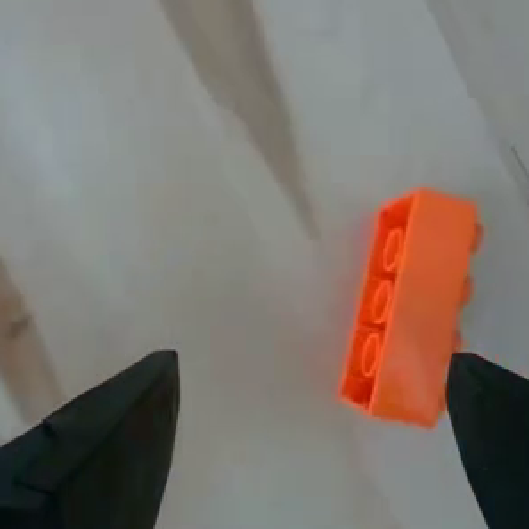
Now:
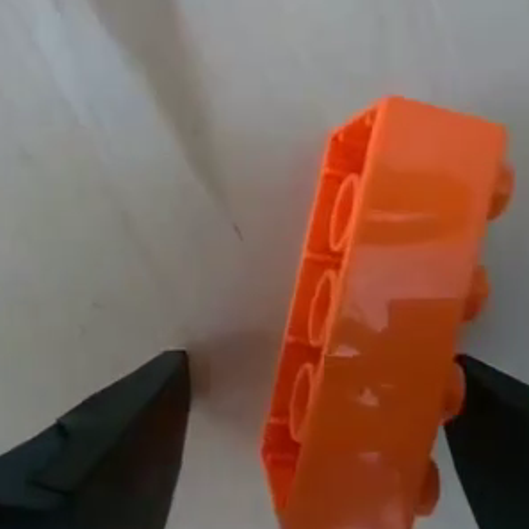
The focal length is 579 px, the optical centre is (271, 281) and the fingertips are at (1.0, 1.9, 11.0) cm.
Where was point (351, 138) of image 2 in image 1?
[397, 210]
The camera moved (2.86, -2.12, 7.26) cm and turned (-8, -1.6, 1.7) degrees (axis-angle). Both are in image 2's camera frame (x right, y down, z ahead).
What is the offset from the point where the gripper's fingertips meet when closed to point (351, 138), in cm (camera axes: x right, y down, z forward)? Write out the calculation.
Same point in image 1: (397, 210)
Lens distortion: small
Without the rotation = (397, 210) rotated by (8, 1.6, -1.7) degrees = (414, 121)
Shift in x = 414 - 351 = 63 px
Pixels from centre = 414 - 271 = 143 px
Depth = (focal length * move right - pixels from centre * move ahead) / shift = (579 * 2.86 - 143 * 7.26) / 63 = (1655.94 - 1038.18) / 63 = 617.76 / 63 = 9.8 cm
Right of the camera = (x - centre x) * depth / focal length = (351 - 271) * 9.8 / 579 = 1.4 cm
Down from the camera = (y - centre y) * depth / focal length = (138 - 281) * 9.8 / 579 = -2.4 cm
From the fingertips = (right, down, depth) - fingertips = (1.4, -2.4, 9.8) - (1.0, 1.9, 11.0) = (0.4, -4.3, -1.2) cm
Would the fingertips close on that exact spot? no
